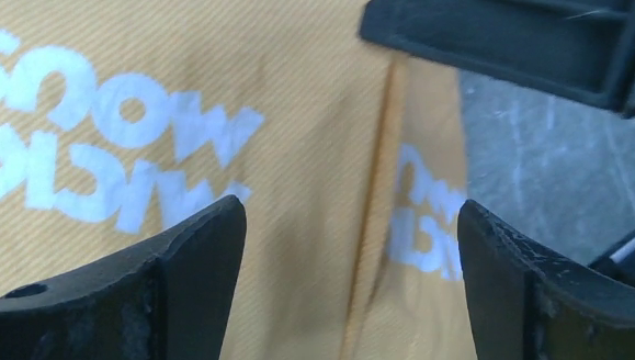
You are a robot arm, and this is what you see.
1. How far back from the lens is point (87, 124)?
~17.1 centimeters
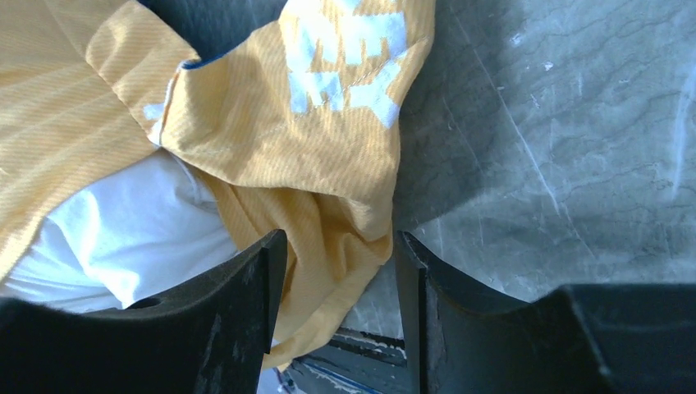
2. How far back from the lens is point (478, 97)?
~14.0 centimeters
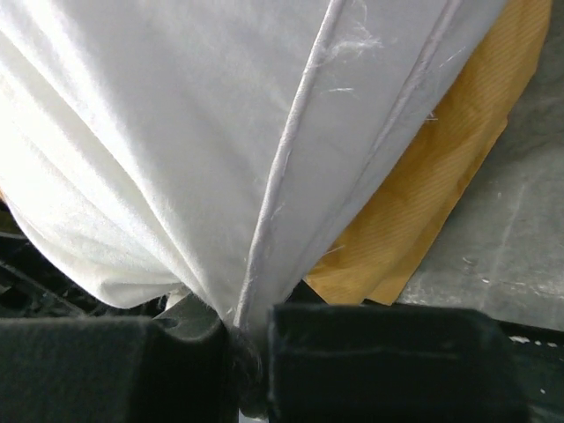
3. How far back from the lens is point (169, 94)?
~9.8 centimeters
